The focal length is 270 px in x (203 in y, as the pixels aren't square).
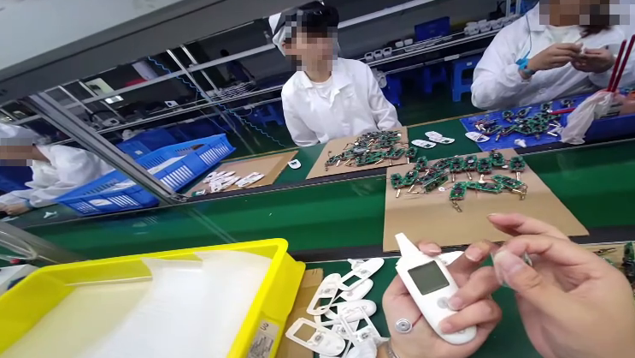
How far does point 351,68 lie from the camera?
3.714 ft

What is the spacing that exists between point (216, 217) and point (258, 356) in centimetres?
86.7

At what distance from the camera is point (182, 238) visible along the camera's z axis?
3.953 ft

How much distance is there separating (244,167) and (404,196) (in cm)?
77.2

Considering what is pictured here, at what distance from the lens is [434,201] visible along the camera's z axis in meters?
0.50

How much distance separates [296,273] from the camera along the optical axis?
1.419 feet

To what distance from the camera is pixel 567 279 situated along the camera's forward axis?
5.18 inches

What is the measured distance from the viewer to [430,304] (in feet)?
0.55

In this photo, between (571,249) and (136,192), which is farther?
(136,192)

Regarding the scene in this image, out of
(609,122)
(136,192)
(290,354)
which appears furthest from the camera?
(136,192)

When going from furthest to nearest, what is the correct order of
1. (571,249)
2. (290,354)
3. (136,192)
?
(136,192) → (290,354) → (571,249)

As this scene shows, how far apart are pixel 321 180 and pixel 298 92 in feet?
1.95

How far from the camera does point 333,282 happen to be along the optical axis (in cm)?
40.7

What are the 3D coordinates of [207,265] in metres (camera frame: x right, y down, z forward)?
(-0.192, 0.206, 0.493)

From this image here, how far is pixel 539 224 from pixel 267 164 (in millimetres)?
992

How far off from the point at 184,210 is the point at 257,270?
0.76 meters

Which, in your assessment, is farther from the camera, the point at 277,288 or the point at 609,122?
the point at 609,122

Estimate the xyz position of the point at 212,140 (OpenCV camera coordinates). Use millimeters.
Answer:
(-463, -216, 1408)

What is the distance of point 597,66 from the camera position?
2.261 feet

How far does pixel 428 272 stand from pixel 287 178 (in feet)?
2.48

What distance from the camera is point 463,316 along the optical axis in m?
0.15

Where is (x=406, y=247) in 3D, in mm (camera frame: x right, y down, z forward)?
(71, 72, 195)
